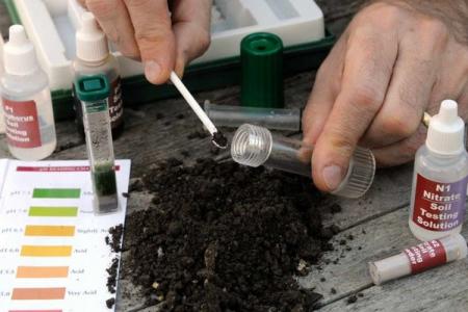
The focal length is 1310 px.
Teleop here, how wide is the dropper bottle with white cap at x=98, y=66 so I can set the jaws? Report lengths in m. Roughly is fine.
0.03 metres
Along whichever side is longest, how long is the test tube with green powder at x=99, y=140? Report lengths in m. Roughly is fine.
0.08 metres
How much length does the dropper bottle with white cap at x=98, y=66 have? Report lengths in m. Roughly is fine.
0.08 metres
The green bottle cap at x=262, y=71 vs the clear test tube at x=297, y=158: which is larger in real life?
the clear test tube
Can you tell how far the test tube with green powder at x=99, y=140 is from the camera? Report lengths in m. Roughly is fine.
0.76 metres
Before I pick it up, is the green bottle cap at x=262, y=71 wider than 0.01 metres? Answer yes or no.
yes
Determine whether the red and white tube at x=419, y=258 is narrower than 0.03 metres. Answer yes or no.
yes
